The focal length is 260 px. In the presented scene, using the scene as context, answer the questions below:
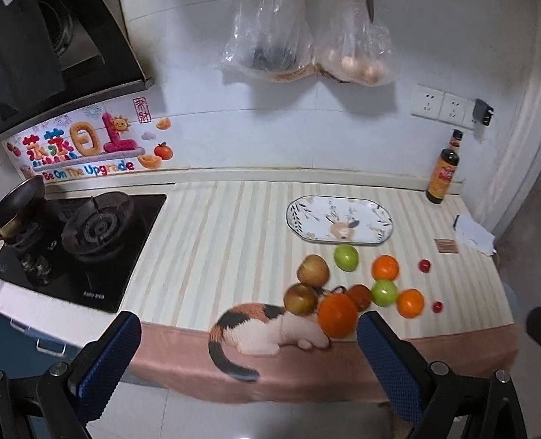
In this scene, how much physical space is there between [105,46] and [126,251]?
19.85 inches

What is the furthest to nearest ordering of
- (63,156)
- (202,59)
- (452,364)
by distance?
(63,156), (202,59), (452,364)

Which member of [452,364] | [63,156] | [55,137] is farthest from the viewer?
[63,156]

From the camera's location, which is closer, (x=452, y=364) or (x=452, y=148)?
(x=452, y=364)

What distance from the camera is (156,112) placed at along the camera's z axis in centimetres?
62.7

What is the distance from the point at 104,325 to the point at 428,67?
0.974 metres

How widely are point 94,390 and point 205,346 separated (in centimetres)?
42.8

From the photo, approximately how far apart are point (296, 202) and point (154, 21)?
583mm

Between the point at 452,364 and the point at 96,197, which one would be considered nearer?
the point at 452,364

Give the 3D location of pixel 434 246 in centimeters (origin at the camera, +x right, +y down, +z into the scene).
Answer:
(43.6, 6.4, 59.6)

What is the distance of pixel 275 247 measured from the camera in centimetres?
60.5

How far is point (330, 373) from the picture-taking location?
403 millimetres

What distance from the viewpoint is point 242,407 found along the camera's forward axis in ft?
3.074

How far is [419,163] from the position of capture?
2.290 ft

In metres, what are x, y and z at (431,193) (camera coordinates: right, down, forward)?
(0.500, -0.087, 0.703)

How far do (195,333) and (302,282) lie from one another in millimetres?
235

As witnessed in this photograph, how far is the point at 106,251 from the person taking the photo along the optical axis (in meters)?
0.585

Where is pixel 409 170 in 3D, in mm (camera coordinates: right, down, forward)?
(431, -156, 720)

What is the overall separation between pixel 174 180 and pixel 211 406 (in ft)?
3.201

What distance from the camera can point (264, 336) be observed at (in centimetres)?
45.7

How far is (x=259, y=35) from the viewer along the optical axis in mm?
389

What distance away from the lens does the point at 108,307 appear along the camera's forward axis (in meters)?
0.486
